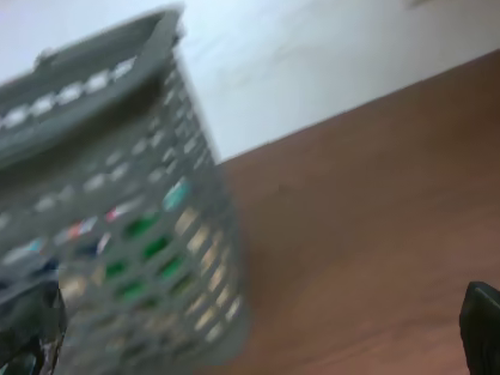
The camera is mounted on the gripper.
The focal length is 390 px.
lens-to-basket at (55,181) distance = 21.9 cm
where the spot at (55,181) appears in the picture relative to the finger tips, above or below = above
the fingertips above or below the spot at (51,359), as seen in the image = above
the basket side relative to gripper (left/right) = left
